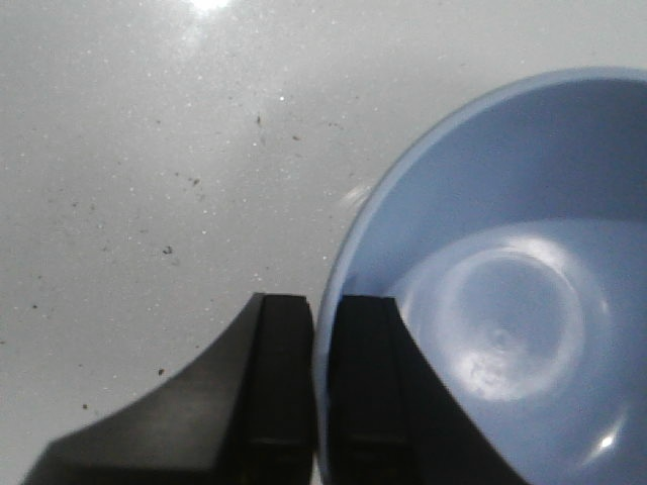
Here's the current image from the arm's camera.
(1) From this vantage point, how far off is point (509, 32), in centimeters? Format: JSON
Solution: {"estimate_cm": 16.9}
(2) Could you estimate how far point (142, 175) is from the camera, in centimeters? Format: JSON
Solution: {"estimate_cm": 15.5}
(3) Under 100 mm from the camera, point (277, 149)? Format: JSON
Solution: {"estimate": false}
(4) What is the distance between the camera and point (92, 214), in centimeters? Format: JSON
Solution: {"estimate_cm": 15.2}
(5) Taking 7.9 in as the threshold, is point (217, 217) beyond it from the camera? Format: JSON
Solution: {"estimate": false}
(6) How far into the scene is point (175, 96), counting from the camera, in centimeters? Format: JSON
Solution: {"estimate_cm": 15.7}
